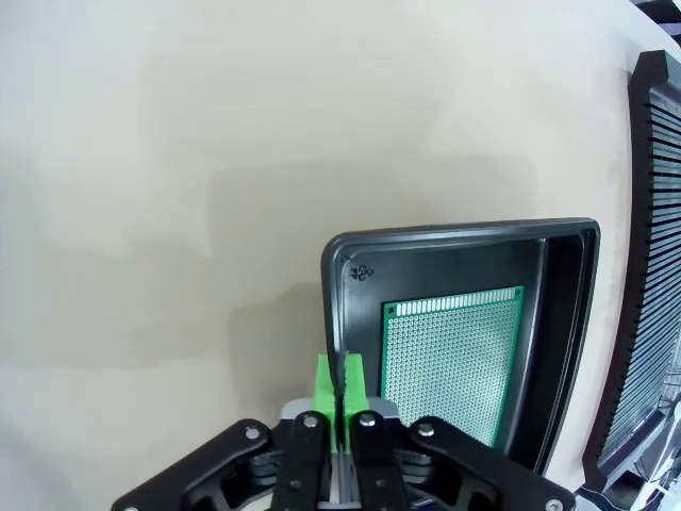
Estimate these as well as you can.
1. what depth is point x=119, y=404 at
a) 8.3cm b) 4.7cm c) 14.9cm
c
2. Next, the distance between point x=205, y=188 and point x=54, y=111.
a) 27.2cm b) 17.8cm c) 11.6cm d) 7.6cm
d
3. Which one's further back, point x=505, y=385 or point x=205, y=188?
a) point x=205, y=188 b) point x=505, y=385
b
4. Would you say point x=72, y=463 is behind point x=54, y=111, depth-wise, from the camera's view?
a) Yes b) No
a
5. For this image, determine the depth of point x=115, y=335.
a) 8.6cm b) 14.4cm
b
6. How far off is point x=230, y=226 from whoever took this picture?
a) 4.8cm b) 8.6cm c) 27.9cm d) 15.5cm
d
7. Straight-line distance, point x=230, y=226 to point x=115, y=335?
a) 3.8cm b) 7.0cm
b
